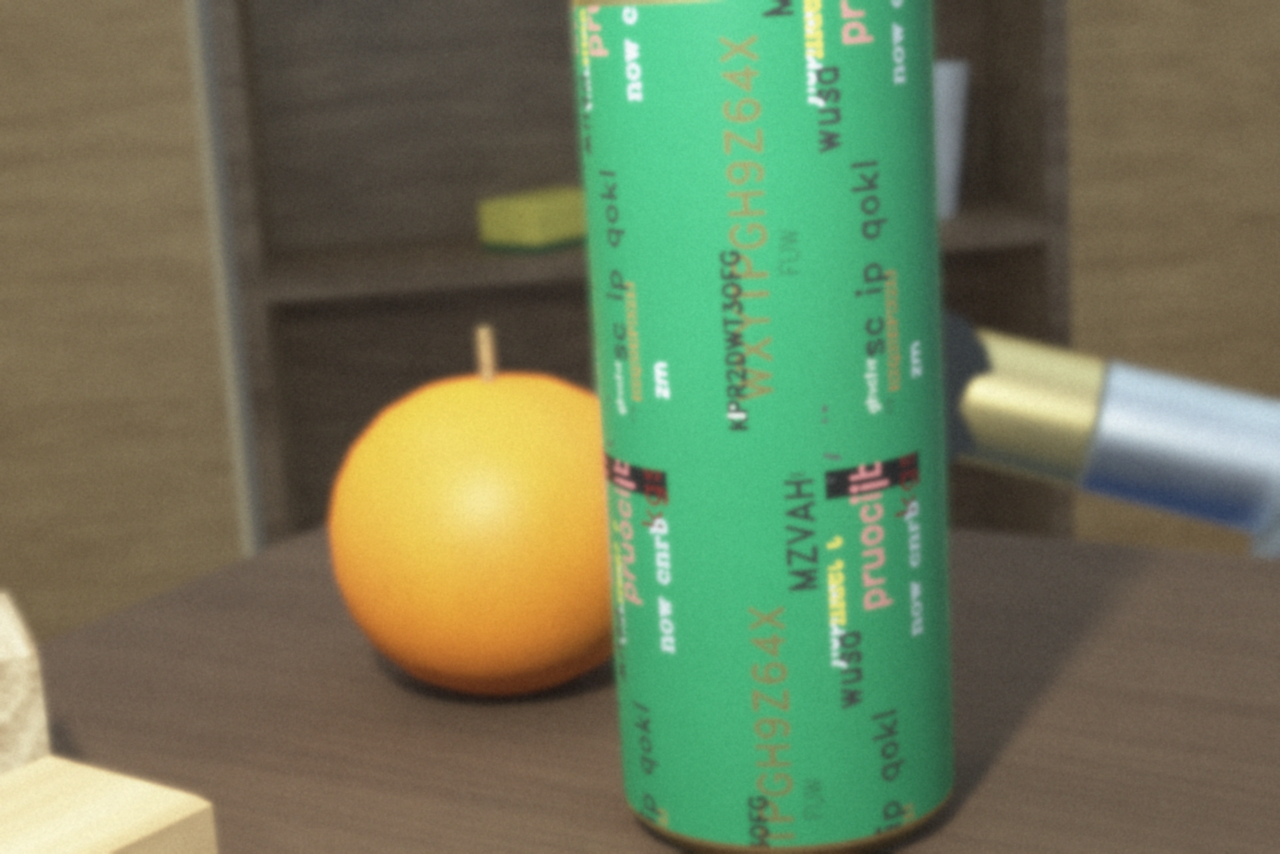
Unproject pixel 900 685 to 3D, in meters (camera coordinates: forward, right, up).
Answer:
(0.311, 0.039, -0.039)

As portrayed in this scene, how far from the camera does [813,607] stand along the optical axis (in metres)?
0.30

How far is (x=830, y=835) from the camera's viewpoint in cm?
31.0

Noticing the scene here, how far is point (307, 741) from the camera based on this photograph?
379mm

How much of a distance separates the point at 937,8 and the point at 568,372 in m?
0.41

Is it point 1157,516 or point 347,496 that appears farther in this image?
point 1157,516

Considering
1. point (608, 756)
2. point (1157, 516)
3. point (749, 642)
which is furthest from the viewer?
point (1157, 516)

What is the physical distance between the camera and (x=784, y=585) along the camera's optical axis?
0.30 meters

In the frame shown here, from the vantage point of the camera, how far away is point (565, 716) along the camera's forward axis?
1.258 feet

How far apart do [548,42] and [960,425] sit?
38.62 inches

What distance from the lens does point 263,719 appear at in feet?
1.28

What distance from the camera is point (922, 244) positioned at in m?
0.30

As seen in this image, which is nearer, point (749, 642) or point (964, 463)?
point (749, 642)

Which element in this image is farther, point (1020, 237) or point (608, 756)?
point (1020, 237)

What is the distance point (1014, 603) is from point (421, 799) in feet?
0.47

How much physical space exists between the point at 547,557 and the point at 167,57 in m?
2.26

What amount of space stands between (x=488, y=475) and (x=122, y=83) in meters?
2.26

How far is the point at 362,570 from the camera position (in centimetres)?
37.8

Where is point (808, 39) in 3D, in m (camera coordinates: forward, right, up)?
(0.285, 0.023, 0.053)

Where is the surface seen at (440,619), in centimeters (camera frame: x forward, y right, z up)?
(37.2, -3.6, -3.4)

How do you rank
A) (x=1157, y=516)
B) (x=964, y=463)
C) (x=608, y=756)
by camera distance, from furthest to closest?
1. (x=1157, y=516)
2. (x=964, y=463)
3. (x=608, y=756)

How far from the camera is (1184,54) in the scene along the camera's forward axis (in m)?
2.65

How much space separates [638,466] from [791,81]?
61 millimetres
